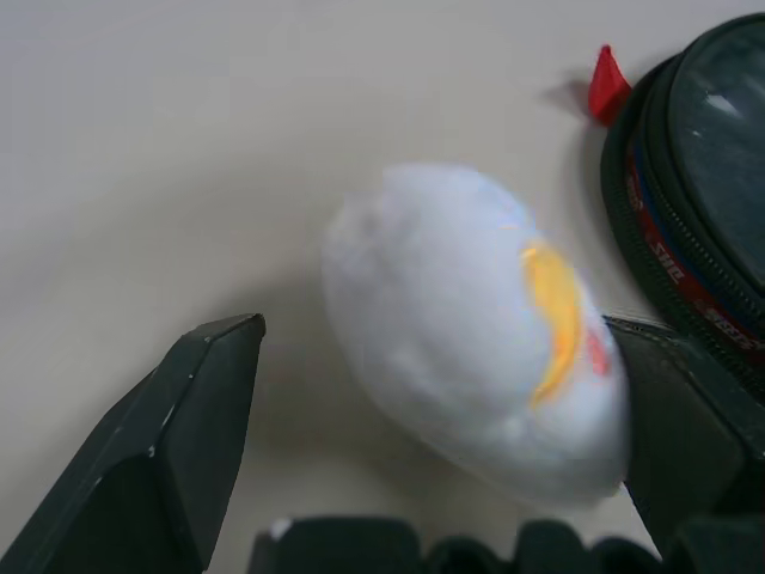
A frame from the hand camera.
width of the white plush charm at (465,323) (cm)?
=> roughly 4.1 centimeters
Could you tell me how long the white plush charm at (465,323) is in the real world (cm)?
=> roughly 6.7 centimeters
